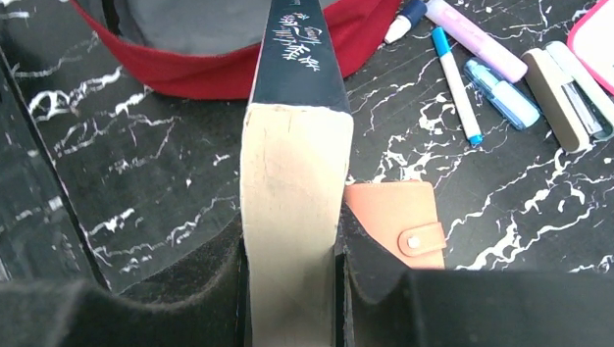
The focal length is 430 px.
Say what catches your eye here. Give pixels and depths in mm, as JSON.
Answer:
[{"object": "book", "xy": [298, 58], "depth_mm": 110}, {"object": "blue-and-white pen", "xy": [455, 87], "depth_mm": 400}, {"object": "blue highlighter", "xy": [502, 96], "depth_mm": 392}, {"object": "stapler", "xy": [574, 97], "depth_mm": 381}, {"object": "tan wallet", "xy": [398, 225], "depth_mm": 355}, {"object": "pink highlighter", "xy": [475, 40], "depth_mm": 403}]

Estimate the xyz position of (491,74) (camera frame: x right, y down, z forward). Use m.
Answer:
(0.179, -0.096, 0.401)

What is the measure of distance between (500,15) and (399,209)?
0.24 m

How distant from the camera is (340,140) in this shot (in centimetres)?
8.6

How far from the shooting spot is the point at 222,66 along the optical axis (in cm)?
32.3

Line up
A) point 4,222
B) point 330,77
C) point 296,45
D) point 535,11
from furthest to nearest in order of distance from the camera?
1. point 535,11
2. point 4,222
3. point 296,45
4. point 330,77

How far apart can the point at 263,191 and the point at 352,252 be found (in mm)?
24

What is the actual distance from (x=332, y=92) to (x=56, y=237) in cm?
36.4

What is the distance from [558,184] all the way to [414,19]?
0.681 ft

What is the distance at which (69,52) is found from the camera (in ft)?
1.36

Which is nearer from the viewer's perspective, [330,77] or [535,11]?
[330,77]

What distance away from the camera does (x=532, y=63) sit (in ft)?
1.28

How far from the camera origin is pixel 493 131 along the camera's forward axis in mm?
397

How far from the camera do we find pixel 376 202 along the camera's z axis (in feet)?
1.18

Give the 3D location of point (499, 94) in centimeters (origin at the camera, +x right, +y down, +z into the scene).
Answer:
(18.2, -7.5, 39.3)

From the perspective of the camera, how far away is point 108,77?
1.336ft

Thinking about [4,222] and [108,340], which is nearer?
[108,340]

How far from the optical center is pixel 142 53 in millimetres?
313
